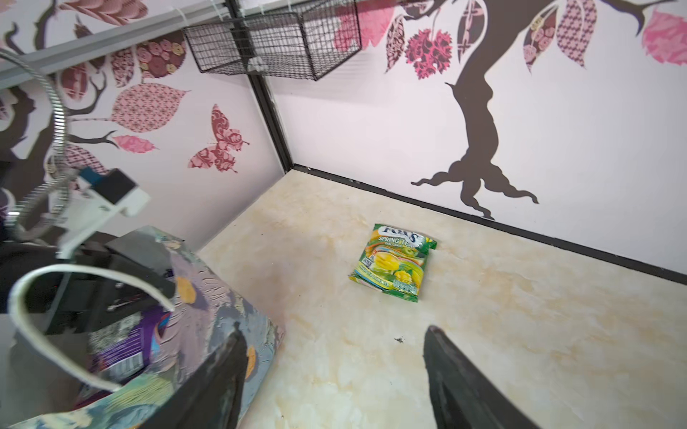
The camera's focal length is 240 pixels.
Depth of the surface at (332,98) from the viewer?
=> Roughly 0.620m.
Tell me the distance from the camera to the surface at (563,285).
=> Roughly 0.400m.
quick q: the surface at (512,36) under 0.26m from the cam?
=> No.
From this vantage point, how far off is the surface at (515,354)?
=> Roughly 0.349m.
